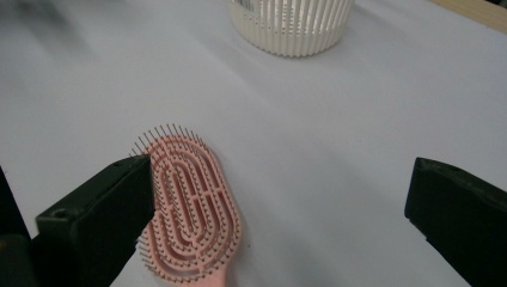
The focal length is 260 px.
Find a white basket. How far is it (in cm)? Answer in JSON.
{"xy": [293, 28], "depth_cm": 25.9}
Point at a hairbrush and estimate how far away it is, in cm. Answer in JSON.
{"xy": [189, 240], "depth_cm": 18.4}
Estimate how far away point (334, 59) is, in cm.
29.2
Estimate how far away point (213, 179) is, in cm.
21.6
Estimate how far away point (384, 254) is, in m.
0.187
